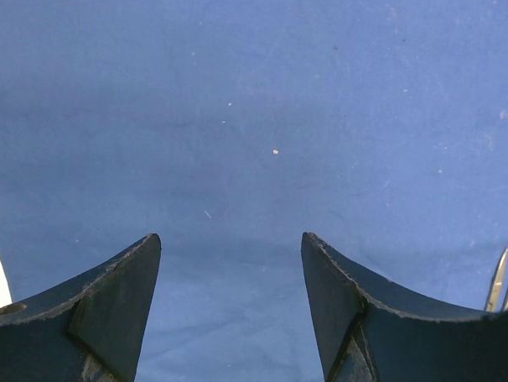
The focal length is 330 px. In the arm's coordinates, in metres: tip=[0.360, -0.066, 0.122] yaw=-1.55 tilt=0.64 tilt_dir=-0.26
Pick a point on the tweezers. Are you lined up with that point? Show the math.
Tweezers: at (492, 300)
Going straight down, the gripper lands at: (210, 187)
Gap right in the picture ≈ 0.289 m
Gap up in the picture ≈ -0.135 m
Picture right, in the arm's axes = (cos(yaw), sin(yaw)) = (cos(-1.55), sin(-1.55)) = (0.021, -1.000)
Picture up, in the arm's axes = (-sin(yaw), cos(yaw)) = (1.000, 0.021)
Move = gap right × picture right + gap up × picture up = 0.289 × (0.021, -1.000) + (-0.135) × (1.000, 0.021) = (-0.129, -0.292) m
Target = tip + move = (0.360, -0.066) + (-0.129, -0.292) = (0.231, -0.358) m
Distance to move = √((-0.129)² + (-0.292)²) = 0.319 m
Lined up (within 0.02 m)? 0.319 ≥ 0.02, so no
